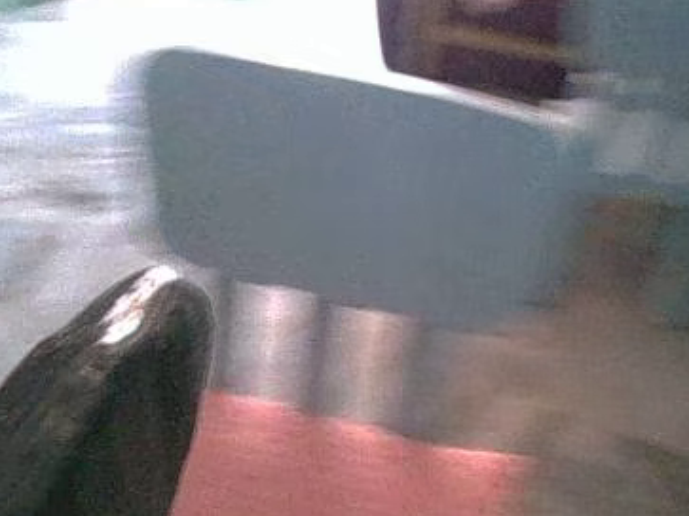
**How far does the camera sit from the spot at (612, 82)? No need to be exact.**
It's about 115 cm away.

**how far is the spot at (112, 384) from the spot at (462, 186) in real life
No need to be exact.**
Looks like 54 cm.

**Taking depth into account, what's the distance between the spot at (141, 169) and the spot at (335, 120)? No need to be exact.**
Around 18 cm.

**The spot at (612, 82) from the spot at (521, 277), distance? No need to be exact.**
~66 cm

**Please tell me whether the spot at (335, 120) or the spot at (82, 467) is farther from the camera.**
The spot at (335, 120) sits farther back.

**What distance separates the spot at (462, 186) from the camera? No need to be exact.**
Somewhere near 59 cm.

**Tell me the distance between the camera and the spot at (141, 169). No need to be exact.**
Looks like 67 cm.

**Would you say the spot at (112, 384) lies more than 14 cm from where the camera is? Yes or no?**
no

